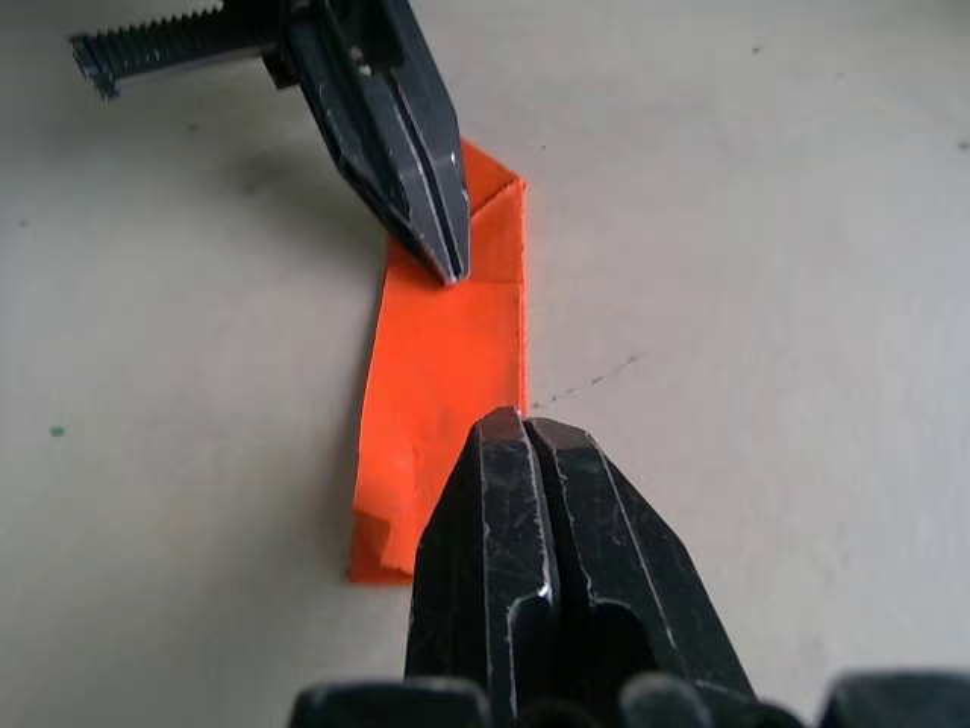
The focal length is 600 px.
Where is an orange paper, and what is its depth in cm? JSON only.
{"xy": [449, 348], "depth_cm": 14.8}
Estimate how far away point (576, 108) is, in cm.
19.2
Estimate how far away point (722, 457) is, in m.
0.137
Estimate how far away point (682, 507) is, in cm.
13.1
